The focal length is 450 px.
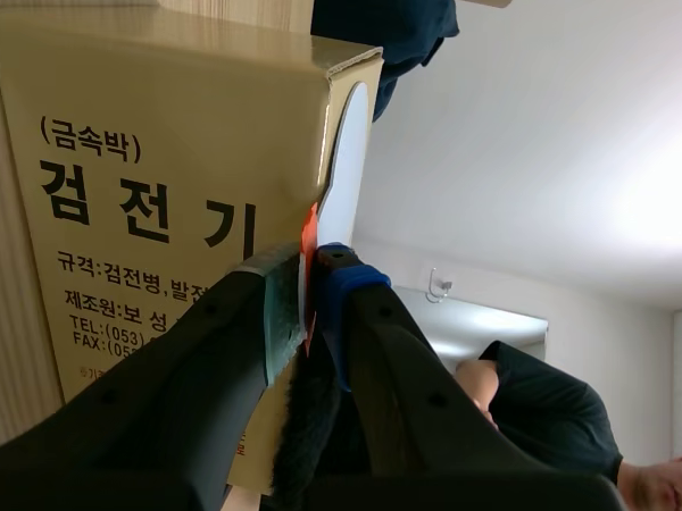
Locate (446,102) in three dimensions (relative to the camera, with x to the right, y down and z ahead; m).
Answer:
(0.319, -0.464, 1.330)

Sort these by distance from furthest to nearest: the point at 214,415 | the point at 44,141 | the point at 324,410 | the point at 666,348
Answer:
the point at 666,348 > the point at 324,410 > the point at 44,141 > the point at 214,415

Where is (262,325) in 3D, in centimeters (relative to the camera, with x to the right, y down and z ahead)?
(-1.7, 1.5, 9.7)

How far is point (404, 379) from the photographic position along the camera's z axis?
70 millimetres

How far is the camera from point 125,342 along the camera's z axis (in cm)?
16.9

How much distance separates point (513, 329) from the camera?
2.497 m

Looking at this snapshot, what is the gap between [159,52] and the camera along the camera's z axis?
0.380 feet

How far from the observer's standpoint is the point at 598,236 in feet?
5.883

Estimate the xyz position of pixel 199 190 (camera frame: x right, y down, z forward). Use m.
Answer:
(-0.042, -0.019, 0.131)

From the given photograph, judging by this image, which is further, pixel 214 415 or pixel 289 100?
pixel 289 100

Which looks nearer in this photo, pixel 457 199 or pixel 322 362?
pixel 322 362

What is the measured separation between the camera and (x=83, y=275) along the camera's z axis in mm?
158

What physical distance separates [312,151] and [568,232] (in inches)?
76.99

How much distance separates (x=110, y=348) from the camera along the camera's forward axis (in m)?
0.172

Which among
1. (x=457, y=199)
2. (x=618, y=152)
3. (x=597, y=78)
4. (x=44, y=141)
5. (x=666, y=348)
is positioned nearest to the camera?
(x=44, y=141)

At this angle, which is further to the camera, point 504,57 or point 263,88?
point 504,57

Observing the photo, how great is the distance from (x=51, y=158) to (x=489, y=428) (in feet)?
0.477

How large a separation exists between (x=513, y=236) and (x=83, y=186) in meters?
2.061

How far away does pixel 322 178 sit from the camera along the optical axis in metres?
0.125

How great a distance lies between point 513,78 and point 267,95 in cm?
124.0

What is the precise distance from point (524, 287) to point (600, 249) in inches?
22.42

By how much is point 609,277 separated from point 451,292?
779mm

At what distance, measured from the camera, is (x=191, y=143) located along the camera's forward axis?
0.125m
